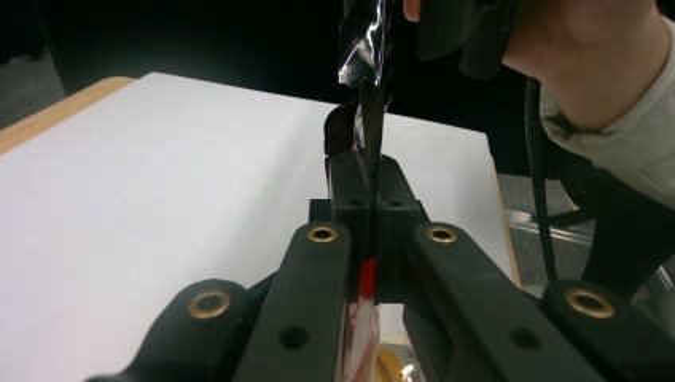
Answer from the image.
Q: I want to know how far the surface at (78, 276) is from the camera. (Unit: inches) Digits only.
A: 9.9
Q: For my depth test, please say which of the surface at (123, 309) and the surface at (109, 58) is the farther object.
A: surface at (109, 58)
Q: depth of the surface at (191, 179)
(Unit: inches) Digits only.
A: 13.6
Q: I need to know if the surface at (265, 118) is closer than 13 inches to the camera. Reply YES or NO.
A: NO.
Q: Estimate depth: the surface at (637, 129). (Unit: inches) Digits only.
A: 9.0
Q: How far from the camera would you say the surface at (29, 96) is? (Unit: inches) Digits only.
A: 64.9
Q: Give an estimate of the distance between the surface at (123, 309) and the surface at (637, 129). (Unit: inches) Digits only.
A: 14.5
